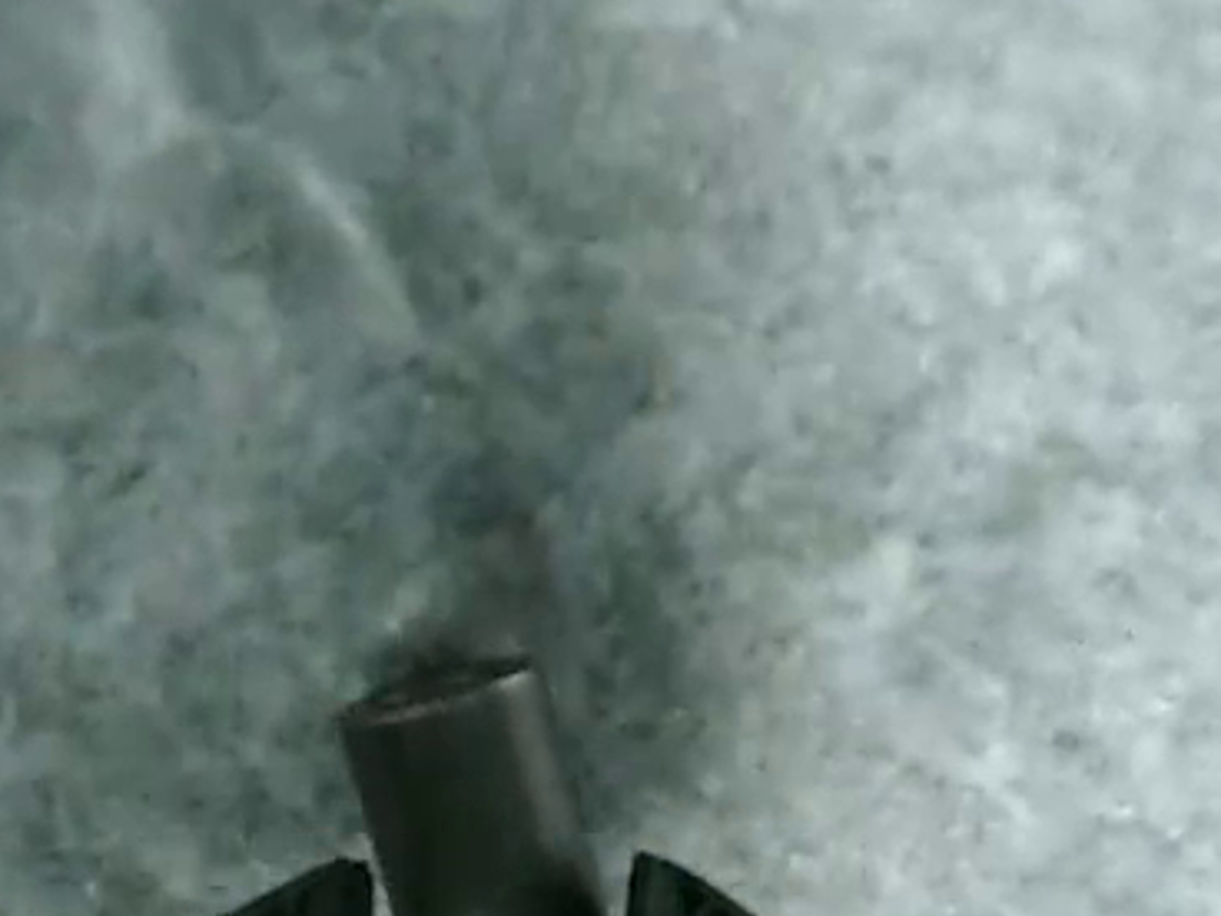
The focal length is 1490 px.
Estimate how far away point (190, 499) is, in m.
0.124
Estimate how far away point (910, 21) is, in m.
0.135
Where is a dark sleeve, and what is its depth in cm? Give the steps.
Position in the image: (469, 861)
Edge pixels: (393, 905), (588, 851)
Size in pixels = √((588 − 393)² + (905 − 851)²) = 202 px
Real size ≈ 1.5 cm
Depth = focal length × real size ÷ size in pixels = 1490 × 1.5 ÷ 202 = 11.1 cm
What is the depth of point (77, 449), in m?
0.122
